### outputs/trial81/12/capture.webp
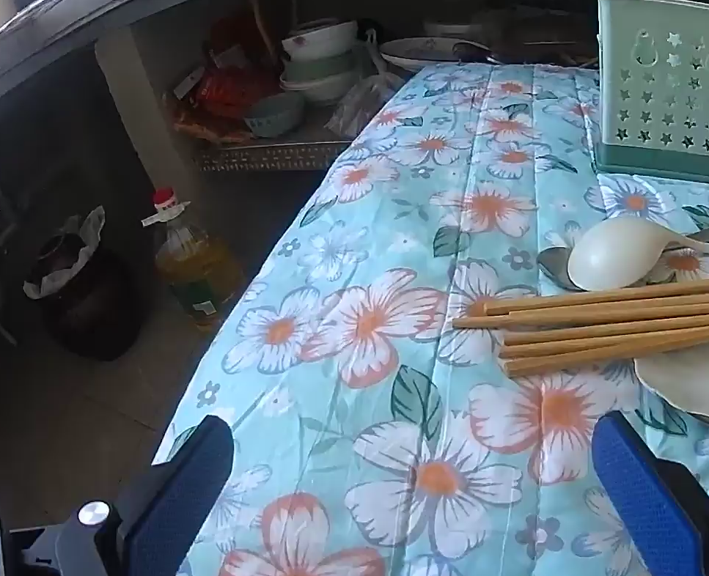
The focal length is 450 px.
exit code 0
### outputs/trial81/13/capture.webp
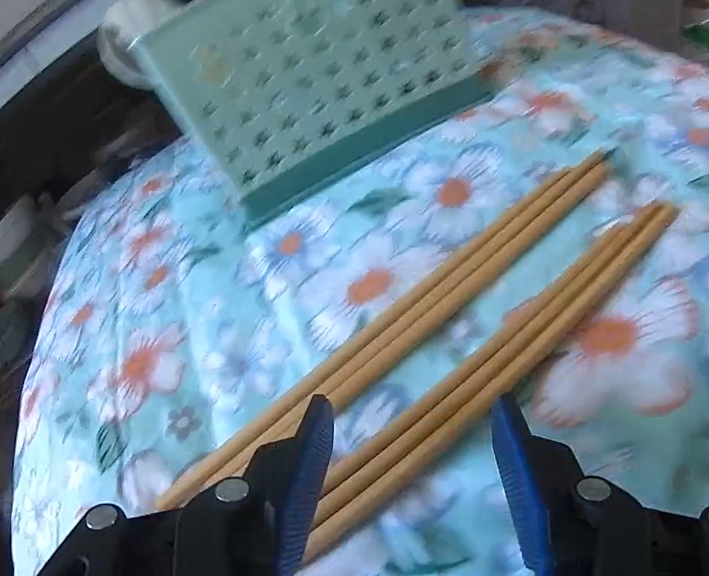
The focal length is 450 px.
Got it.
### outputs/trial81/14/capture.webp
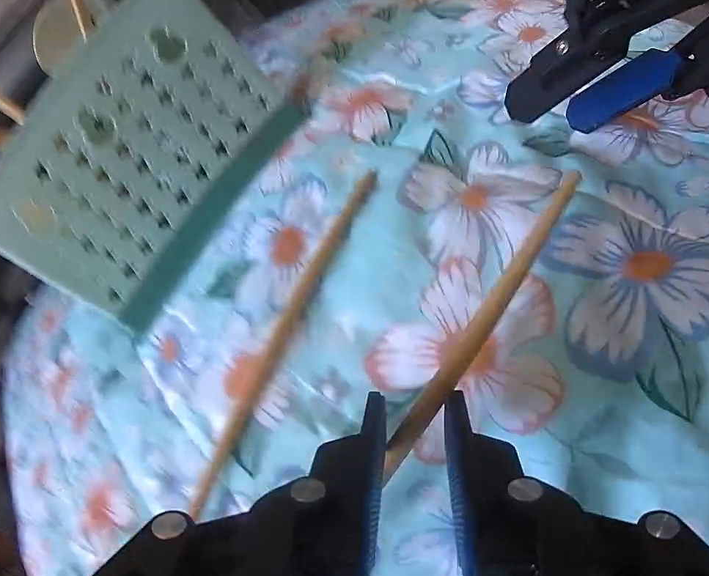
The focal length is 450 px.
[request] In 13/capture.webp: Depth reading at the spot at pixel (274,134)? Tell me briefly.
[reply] 253 mm from the camera.
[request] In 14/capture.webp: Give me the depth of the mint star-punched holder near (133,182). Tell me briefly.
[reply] 231 mm from the camera.
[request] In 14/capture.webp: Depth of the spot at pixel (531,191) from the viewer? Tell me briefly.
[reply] Close to 163 mm.
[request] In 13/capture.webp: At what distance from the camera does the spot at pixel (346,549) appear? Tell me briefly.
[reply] Approximately 122 mm.
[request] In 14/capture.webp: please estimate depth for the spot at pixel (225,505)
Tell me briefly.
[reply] Approximately 165 mm.
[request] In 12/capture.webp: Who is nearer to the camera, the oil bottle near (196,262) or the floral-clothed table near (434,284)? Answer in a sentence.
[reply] The nearer one is the floral-clothed table.
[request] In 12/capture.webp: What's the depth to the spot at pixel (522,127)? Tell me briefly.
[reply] Depth: 360 mm.
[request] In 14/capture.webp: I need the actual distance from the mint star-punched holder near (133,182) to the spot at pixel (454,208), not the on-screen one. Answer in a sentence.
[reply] It comes to 178 mm.
